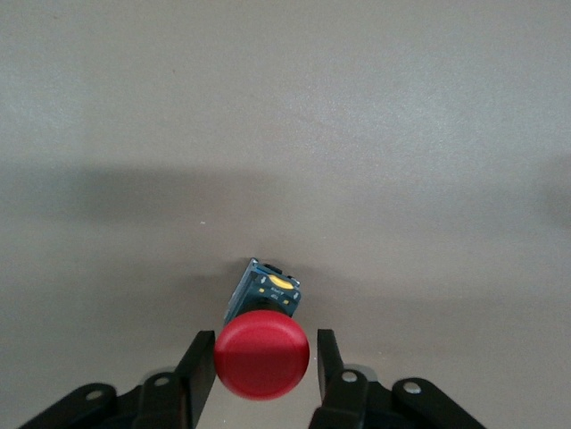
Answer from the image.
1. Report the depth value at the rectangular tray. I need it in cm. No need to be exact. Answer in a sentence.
I don't see any rectangular tray in this image.
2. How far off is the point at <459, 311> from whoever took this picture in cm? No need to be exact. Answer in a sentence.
The camera is 22 cm from the point at <459, 311>.
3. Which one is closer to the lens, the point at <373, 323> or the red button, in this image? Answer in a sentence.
The red button is nearer.
